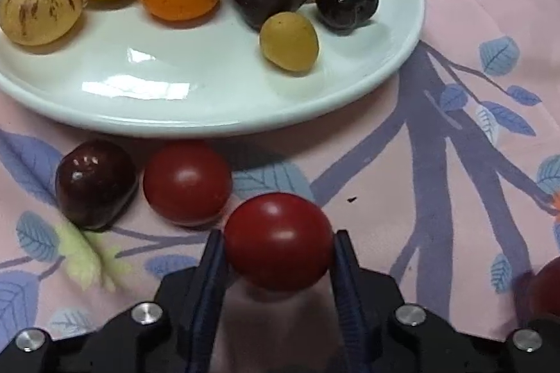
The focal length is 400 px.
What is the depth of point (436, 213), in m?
0.158
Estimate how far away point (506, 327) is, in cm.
12.9
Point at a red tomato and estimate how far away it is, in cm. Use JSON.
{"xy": [280, 240], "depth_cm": 10.4}
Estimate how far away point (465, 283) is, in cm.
14.0
